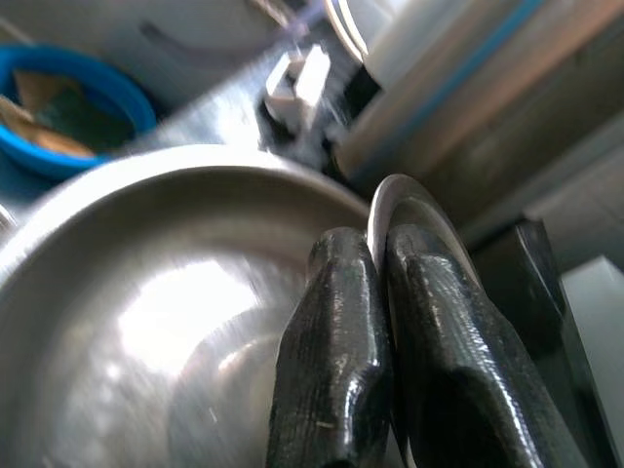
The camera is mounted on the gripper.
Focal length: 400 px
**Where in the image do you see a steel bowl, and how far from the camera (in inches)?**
(x=146, y=321), 5.0 inches

